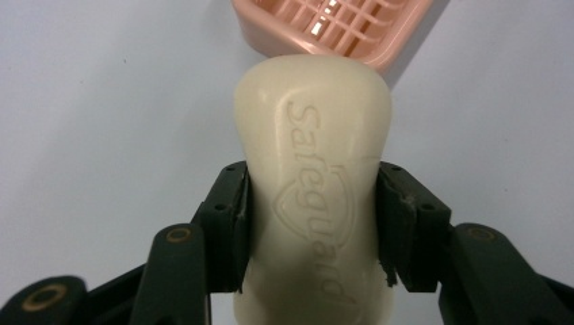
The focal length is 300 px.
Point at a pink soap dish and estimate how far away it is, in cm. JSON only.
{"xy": [359, 30], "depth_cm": 12.9}
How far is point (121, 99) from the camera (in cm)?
17.1
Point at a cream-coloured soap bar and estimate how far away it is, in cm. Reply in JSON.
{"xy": [313, 98], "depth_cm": 8.0}
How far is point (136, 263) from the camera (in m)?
0.167
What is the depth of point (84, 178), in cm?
17.1
